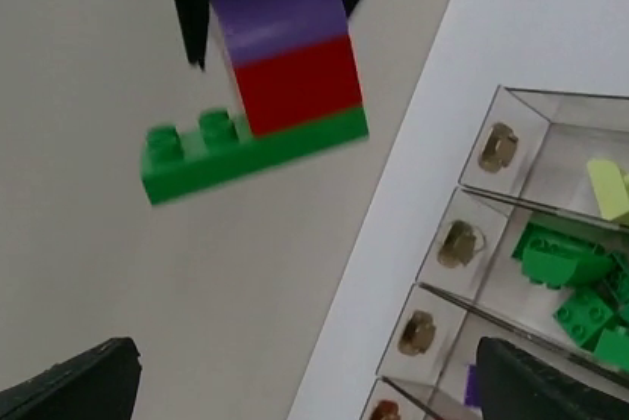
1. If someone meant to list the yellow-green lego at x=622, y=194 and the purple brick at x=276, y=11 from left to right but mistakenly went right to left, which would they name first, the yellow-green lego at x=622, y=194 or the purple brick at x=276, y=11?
The yellow-green lego
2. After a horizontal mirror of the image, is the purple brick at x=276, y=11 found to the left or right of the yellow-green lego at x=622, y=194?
Right
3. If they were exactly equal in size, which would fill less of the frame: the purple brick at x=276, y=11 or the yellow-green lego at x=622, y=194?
The yellow-green lego
